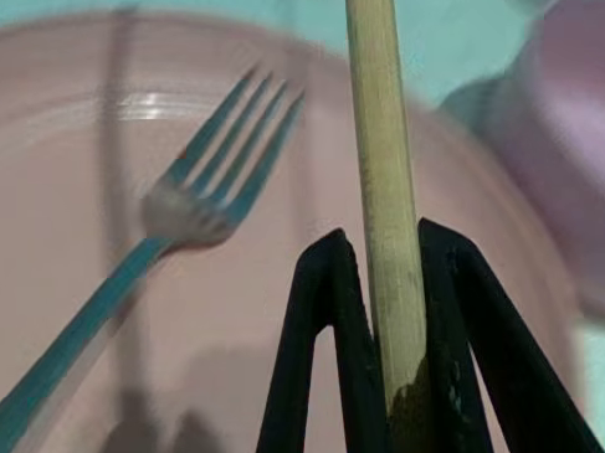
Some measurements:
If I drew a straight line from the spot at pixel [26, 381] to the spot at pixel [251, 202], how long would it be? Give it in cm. roughly 8.4 cm
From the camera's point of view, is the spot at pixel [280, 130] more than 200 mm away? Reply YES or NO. YES
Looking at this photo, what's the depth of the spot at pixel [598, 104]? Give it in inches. Depth: 11.8 in.
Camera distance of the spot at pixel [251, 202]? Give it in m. Its depth is about 0.241 m.
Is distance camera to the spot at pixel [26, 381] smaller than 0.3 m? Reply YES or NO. YES
